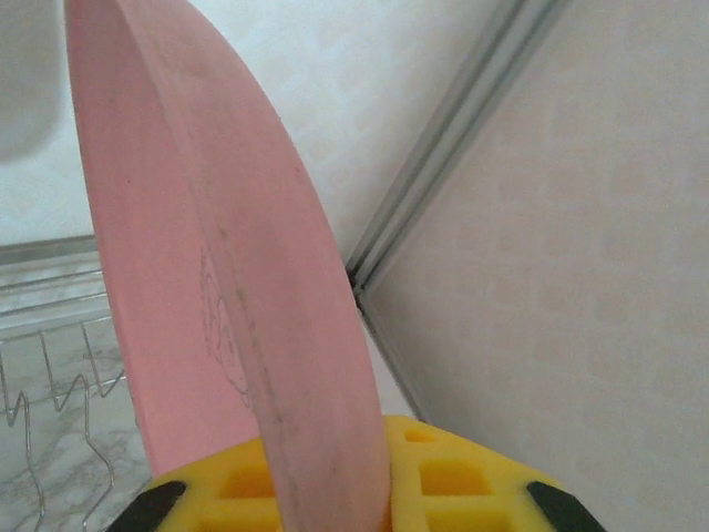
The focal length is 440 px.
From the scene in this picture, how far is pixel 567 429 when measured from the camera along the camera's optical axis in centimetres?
39.2

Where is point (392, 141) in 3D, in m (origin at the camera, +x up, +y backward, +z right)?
(0.124, -0.420, 0.037)

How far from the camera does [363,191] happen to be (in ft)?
1.528

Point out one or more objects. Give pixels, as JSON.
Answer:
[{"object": "pink plate", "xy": [211, 288]}]

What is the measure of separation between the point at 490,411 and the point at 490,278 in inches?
5.78

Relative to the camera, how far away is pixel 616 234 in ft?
1.081

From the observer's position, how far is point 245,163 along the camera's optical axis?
5.1cm

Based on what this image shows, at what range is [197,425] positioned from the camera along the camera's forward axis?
0.148 m

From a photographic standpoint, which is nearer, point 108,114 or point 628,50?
point 108,114

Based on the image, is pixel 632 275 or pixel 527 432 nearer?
pixel 632 275

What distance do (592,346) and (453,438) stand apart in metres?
0.336

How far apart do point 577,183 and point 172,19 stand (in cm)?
35.5

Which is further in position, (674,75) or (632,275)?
(632,275)

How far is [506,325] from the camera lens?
1.407ft

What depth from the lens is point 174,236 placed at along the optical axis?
5.28 inches

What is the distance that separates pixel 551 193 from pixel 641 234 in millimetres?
78

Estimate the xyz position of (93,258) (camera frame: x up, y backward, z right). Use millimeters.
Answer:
(9, -357, -215)

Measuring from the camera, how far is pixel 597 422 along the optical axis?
1.206 ft
